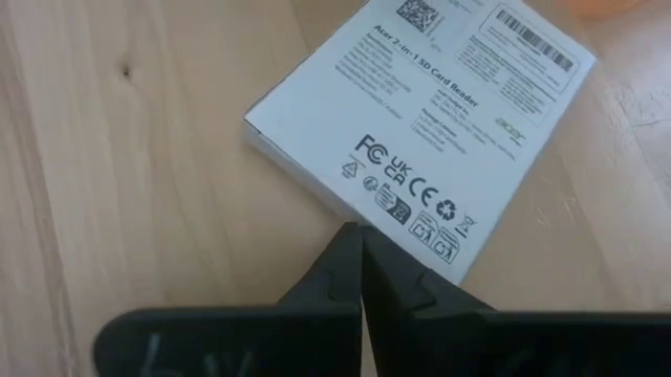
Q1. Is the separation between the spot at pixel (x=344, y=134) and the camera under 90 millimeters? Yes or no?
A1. No

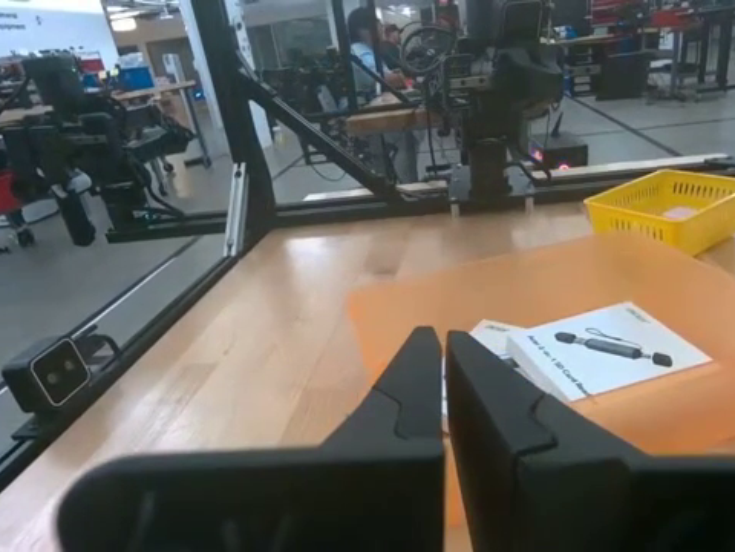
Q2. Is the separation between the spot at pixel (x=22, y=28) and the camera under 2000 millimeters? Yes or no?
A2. No

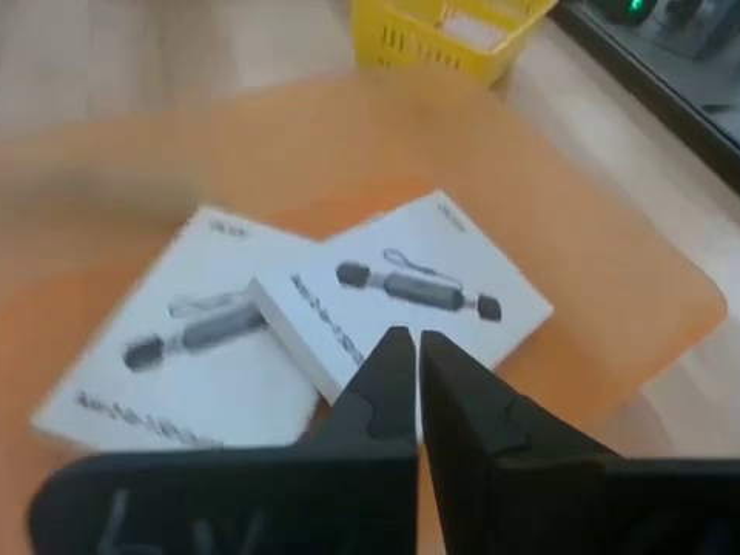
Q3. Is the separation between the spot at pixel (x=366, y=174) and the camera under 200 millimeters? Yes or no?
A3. No

